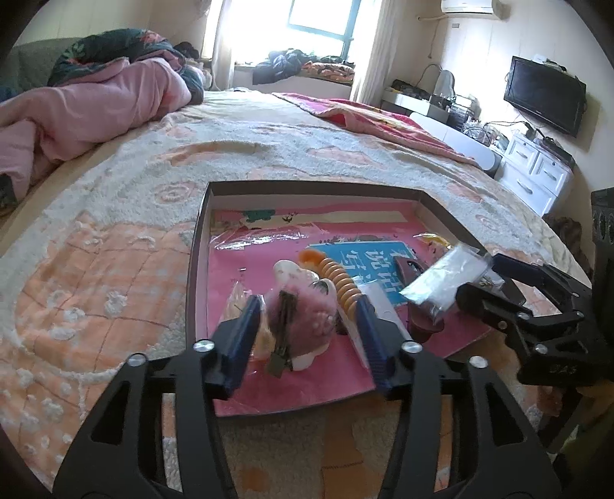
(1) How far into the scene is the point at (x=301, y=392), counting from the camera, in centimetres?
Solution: 12.5 centimetres
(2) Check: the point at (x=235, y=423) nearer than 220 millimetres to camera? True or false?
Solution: true
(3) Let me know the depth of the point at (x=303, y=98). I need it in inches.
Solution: 49.3 inches
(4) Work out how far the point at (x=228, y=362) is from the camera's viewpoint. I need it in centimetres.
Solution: 7.1 centimetres
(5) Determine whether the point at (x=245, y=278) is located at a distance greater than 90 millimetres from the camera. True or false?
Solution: true
